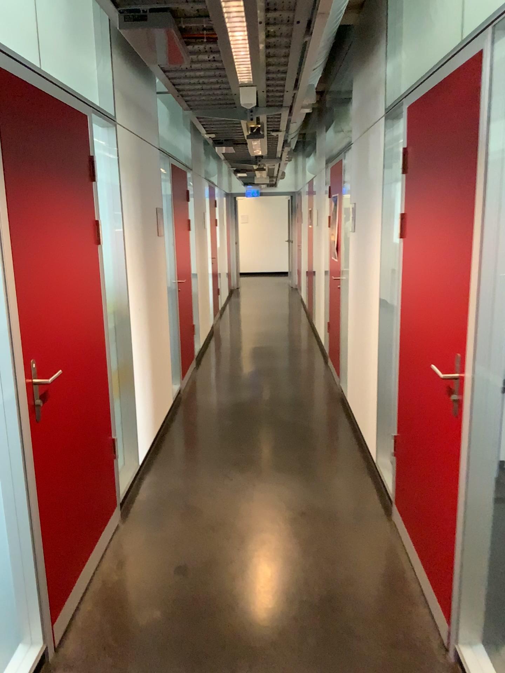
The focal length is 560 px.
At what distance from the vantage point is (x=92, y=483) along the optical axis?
267 centimetres

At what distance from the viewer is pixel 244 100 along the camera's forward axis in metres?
3.42

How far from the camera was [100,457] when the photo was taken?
9.18ft

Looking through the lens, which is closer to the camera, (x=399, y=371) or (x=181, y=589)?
(x=181, y=589)

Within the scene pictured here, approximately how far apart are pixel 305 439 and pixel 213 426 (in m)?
0.76

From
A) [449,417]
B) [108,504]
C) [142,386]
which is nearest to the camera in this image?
[449,417]

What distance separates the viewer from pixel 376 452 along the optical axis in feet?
11.5

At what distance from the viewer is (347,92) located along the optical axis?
432 cm

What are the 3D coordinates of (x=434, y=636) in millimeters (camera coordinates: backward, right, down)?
(-2176, 708, 1191)

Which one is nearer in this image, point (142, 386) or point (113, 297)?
point (113, 297)

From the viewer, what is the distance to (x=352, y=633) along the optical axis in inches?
87.0

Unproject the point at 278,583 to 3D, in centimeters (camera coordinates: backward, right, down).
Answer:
(-252, 12, 114)

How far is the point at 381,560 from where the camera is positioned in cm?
267

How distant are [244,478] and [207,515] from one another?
483mm

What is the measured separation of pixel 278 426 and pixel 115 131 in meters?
2.44

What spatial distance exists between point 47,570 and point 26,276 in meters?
1.09

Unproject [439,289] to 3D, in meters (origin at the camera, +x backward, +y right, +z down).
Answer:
(-2.19, 0.73, -0.16)

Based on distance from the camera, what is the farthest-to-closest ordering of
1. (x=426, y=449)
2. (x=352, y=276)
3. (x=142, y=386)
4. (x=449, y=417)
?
(x=352, y=276) → (x=142, y=386) → (x=426, y=449) → (x=449, y=417)

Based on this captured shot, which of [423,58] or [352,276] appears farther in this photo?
[352,276]

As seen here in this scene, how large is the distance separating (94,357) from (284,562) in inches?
52.6

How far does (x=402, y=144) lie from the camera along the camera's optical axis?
9.06ft

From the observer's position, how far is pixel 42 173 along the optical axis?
208cm

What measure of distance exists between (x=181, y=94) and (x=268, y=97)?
0.54 m
